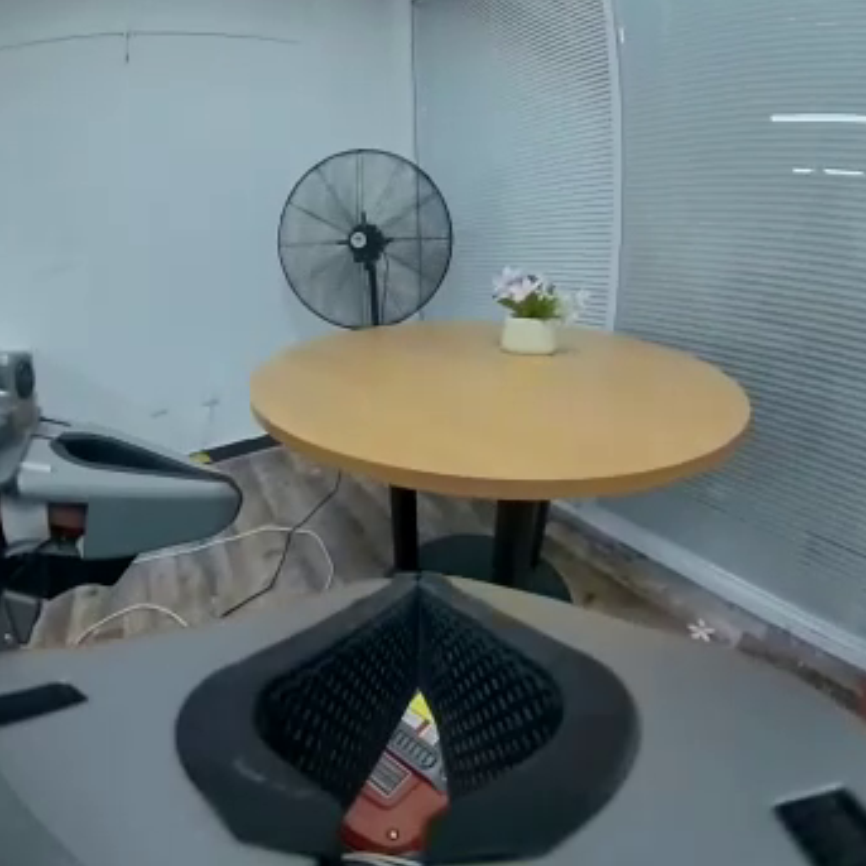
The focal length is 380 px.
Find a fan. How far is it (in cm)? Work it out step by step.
Location: (364, 231)
Edges: (278, 238), (450, 238)
Span in pixels = 450 - 278 = 172 px
Physical span: about 75.1 cm
Distance = focal length * physical span / span in pixels = 380 * 75.1 / 172 = 165.9 cm
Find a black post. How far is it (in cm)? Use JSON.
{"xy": [402, 501], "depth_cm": 102.4}
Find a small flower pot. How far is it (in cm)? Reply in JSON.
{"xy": [521, 334], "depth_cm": 79.9}
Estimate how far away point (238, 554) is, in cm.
121.5
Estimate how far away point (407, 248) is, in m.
1.625
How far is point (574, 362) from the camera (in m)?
0.743
